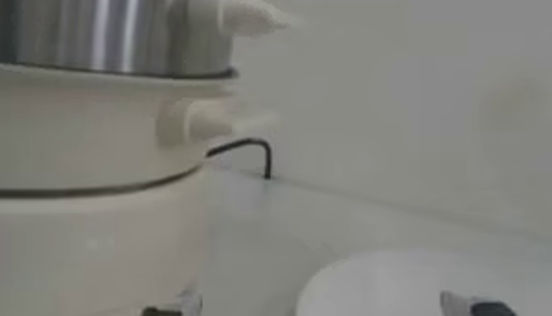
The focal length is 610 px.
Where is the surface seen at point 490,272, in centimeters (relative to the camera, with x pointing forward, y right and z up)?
(50.9, 18.3, -9.8)

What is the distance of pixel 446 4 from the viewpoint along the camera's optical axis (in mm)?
657

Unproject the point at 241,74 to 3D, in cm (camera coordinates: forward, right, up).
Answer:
(71.5, -3.9, 9.8)

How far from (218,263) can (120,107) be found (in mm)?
201

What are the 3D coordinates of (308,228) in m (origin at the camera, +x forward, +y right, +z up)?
(0.578, 0.031, -0.068)

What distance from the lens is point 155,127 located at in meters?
0.31

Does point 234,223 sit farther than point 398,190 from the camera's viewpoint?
No

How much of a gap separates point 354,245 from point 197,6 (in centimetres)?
30.9

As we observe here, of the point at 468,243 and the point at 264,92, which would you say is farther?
the point at 264,92

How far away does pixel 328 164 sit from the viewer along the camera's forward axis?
71.5cm

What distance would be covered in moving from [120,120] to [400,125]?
0.45 m

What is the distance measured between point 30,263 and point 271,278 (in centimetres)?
20.4

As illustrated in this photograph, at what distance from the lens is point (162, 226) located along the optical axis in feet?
1.10

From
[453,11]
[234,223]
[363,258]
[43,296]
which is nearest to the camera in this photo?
[43,296]

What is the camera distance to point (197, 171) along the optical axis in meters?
0.37

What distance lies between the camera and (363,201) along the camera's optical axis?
2.310ft

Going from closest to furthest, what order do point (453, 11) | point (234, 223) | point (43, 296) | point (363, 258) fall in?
point (43, 296), point (363, 258), point (234, 223), point (453, 11)

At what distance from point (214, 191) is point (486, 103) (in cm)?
31.5

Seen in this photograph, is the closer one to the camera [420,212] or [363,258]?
[363,258]

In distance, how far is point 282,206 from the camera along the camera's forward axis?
2.073 ft

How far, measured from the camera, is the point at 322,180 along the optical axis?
72.0 centimetres

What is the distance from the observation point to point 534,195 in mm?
674

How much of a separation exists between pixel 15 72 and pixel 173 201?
113 millimetres
